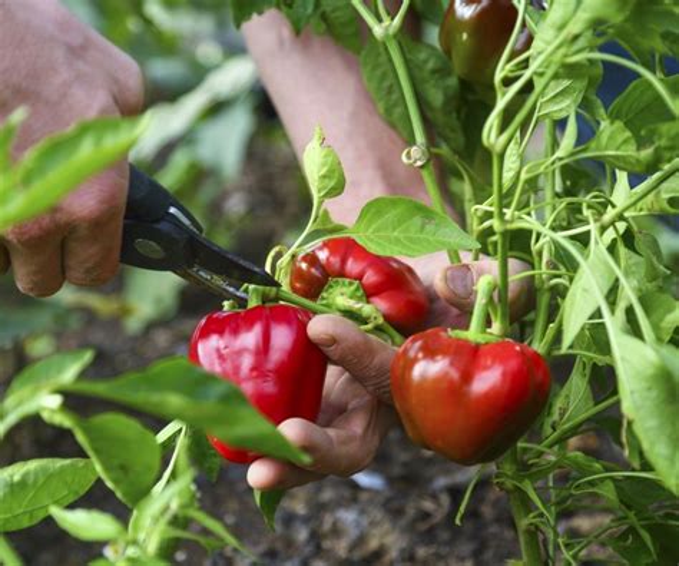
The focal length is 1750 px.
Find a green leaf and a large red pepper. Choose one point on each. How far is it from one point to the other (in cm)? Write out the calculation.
Green leaf: at (195, 404), depth ≈ 65.4 cm
Large red pepper: at (467, 393), depth ≈ 86.9 cm
Offset across the image ≈ 11.8 cm
Depth offset = 86.9 − 65.4 = 21.5 cm
Straight-line distance = √(offset across the image² + depth offset²) = √(11.8² + 21.5²) = 24.5 cm
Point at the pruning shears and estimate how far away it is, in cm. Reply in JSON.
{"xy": [181, 242], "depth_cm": 96.8}
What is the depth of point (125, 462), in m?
0.711
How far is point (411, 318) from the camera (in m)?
1.023
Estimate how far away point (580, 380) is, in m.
0.954
